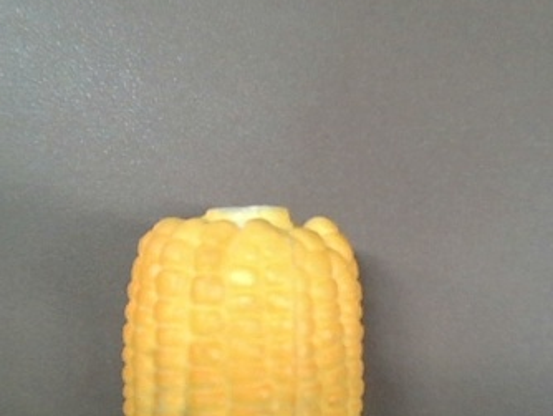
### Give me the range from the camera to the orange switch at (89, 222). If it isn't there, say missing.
missing

### Looking at this photo, is the corn at (242, 386) or point (55, 309) farther from where the picture was taken? If it isn't there, say missing.
Point (55, 309)

